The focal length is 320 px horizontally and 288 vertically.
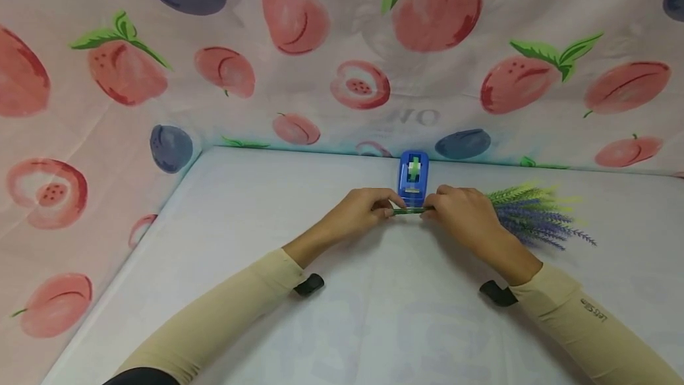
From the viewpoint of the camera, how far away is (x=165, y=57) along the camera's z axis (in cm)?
52.7

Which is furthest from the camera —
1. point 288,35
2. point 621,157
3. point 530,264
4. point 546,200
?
point 621,157

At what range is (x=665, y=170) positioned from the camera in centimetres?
54.1

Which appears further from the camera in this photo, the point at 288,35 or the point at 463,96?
the point at 463,96

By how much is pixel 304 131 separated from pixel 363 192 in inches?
9.50

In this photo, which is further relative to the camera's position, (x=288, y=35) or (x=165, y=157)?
(x=165, y=157)

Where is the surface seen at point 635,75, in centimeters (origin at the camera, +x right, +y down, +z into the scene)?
(39.9, -17.8, 40.5)

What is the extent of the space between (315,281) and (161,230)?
324 mm

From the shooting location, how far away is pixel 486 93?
466 millimetres

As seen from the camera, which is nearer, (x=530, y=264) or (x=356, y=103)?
(x=530, y=264)

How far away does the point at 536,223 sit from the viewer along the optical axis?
444 mm

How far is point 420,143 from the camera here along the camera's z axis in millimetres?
607

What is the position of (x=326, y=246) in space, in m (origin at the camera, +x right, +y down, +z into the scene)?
(-0.020, 0.083, 0.442)

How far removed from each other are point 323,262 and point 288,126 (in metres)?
0.305

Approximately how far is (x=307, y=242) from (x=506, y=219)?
11.73 inches

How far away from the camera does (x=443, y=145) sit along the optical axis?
1.948 ft

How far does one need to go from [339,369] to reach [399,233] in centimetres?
24.8

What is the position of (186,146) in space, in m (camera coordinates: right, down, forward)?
(-0.313, -0.104, 0.681)

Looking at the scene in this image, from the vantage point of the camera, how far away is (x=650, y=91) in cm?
42.5

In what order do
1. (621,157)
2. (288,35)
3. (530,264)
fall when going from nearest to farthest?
(530,264) → (288,35) → (621,157)

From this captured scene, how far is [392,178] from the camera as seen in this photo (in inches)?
24.37

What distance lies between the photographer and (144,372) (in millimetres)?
318

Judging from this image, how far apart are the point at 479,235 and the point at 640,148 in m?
0.397
